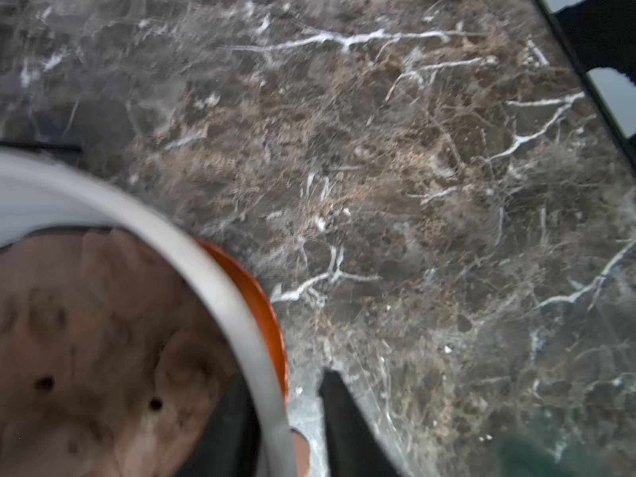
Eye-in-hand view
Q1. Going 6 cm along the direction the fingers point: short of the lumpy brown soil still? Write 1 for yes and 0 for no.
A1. 0

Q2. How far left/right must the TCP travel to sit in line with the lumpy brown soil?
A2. Looks like 10.0 cm left.

